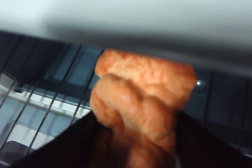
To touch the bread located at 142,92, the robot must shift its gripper 0.3 cm right, 2.5 cm up and 2.0 cm back.
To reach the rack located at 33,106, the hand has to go left.
